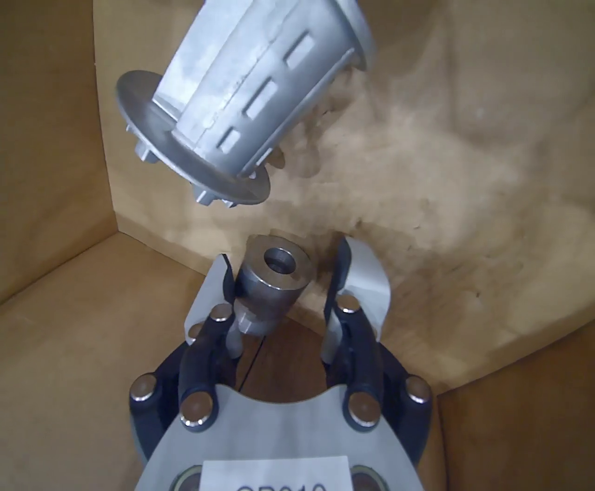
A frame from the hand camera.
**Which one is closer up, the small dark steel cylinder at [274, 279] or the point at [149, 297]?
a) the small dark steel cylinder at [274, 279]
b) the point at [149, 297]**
a) the small dark steel cylinder at [274, 279]

